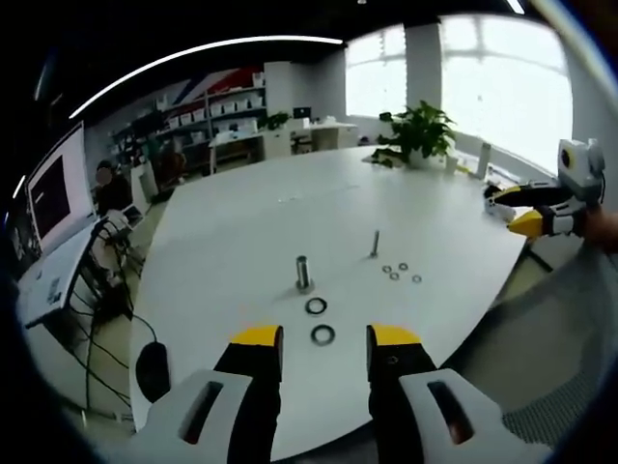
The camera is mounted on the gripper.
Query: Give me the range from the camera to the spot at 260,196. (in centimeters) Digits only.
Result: 67.5
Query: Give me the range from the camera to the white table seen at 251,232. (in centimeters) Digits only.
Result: 49.5
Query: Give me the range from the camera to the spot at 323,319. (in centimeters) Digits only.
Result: 29.5
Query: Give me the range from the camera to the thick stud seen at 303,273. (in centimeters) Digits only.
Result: 31.8
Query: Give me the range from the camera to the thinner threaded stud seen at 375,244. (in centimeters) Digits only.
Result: 39.0
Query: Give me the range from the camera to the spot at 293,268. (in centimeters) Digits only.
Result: 39.0
